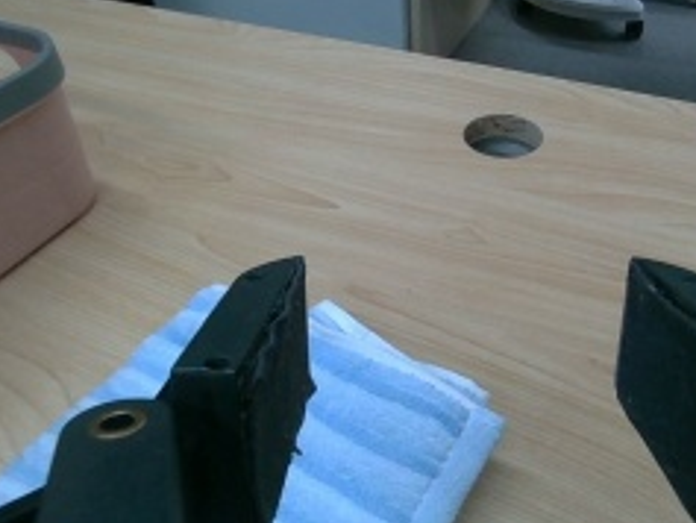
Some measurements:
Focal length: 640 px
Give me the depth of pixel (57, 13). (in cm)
59.0 centimetres
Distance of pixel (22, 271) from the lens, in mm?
339 millimetres
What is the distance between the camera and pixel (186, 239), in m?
0.345 metres
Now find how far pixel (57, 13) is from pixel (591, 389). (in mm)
561 millimetres
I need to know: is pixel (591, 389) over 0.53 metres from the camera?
nope
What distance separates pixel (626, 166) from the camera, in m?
0.358 metres
